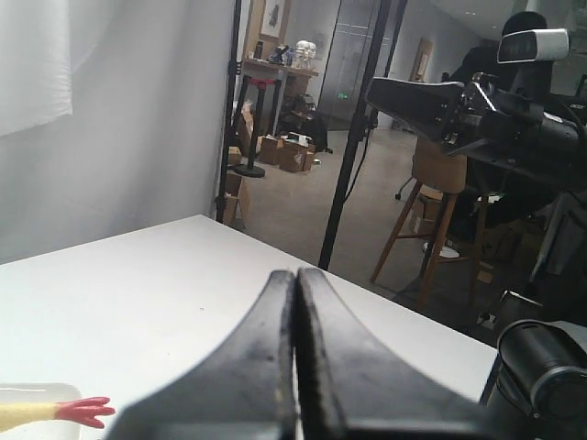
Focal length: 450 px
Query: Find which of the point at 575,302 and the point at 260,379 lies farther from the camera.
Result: The more distant is the point at 575,302.
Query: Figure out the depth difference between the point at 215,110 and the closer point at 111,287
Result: Something like 51.3cm.
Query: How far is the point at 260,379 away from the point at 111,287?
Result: Roughly 71.3cm in a straight line.
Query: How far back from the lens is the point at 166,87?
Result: The depth is 106.1cm.
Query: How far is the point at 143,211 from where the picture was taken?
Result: It's 113.1cm away.
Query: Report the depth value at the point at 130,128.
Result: 101.4cm from the camera.
